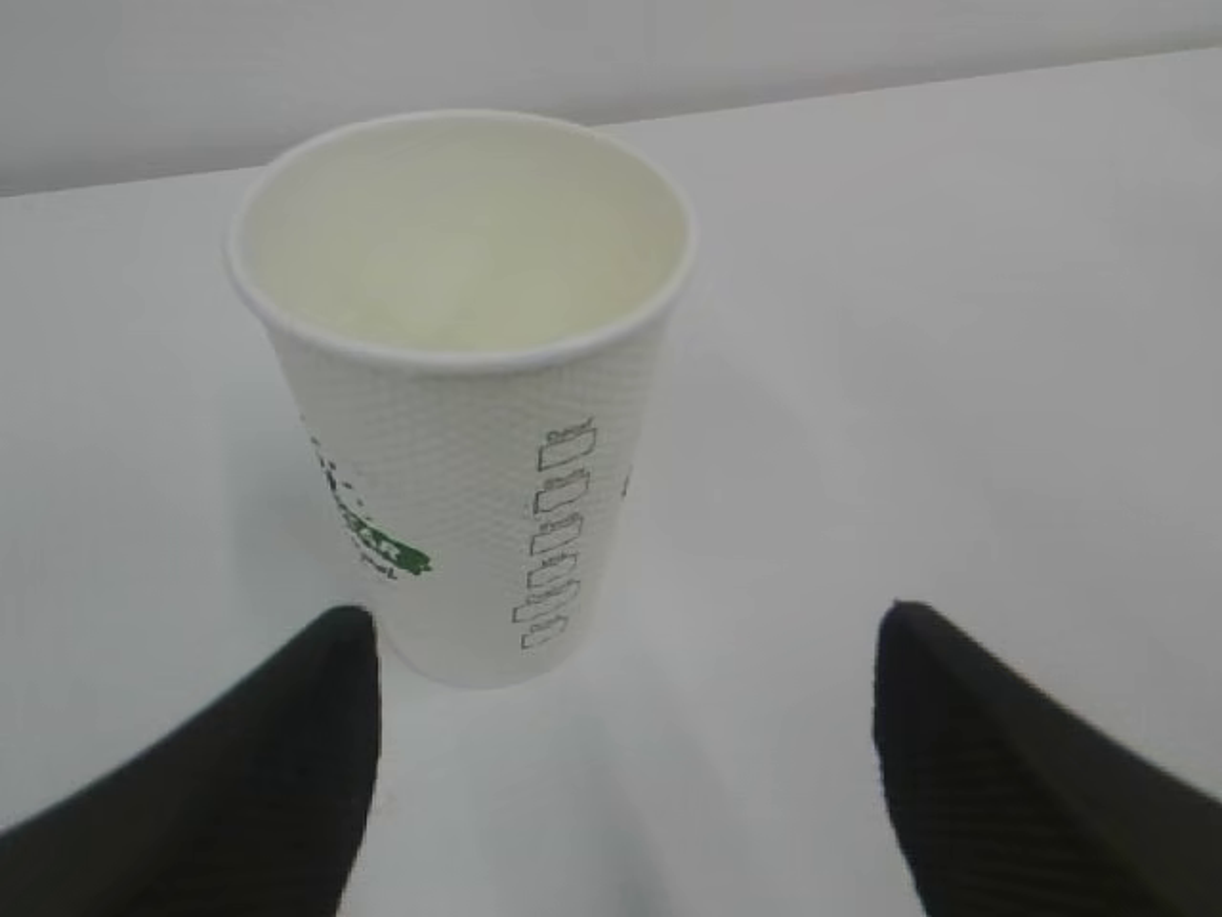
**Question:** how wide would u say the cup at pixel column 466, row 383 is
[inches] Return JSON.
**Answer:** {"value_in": 2.9}

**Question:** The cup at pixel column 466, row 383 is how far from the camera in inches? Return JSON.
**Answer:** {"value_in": 5.8}

